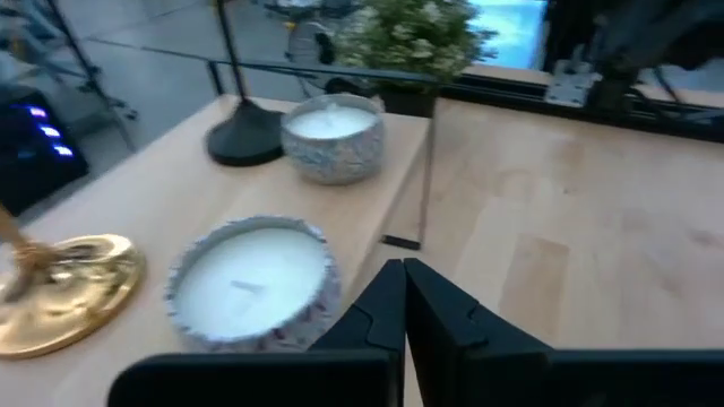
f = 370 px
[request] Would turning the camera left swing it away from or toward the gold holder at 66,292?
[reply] toward
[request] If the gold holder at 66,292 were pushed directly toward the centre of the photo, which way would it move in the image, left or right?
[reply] right
